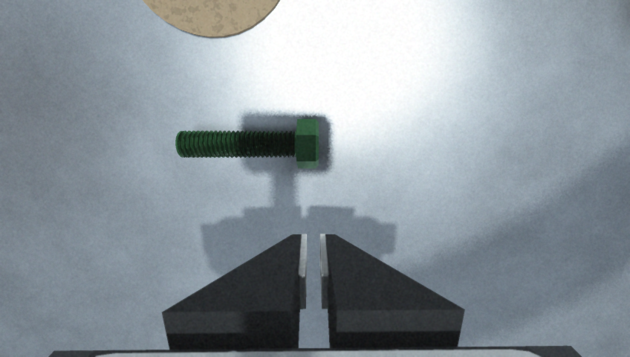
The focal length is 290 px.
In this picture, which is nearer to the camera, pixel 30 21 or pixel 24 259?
pixel 30 21

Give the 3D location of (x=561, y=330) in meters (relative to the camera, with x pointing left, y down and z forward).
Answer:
(-0.188, 0.116, 0.221)

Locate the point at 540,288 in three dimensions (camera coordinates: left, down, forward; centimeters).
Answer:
(-16.4, 8.0, 21.0)

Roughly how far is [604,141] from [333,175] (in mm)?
168

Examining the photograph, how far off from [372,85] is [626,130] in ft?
0.519

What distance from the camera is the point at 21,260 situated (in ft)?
0.678

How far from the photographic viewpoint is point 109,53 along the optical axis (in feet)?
0.544

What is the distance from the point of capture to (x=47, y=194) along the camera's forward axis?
0.192 metres

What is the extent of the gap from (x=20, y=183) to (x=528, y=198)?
0.333 m

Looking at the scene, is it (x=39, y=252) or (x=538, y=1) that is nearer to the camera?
(x=538, y=1)

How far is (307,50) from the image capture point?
0.165m

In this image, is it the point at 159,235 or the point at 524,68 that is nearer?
the point at 524,68

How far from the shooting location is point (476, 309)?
0.708ft

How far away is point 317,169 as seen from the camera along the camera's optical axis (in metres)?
0.185

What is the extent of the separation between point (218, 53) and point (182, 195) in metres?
0.092

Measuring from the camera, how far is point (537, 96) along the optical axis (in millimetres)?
171

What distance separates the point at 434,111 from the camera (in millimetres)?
174
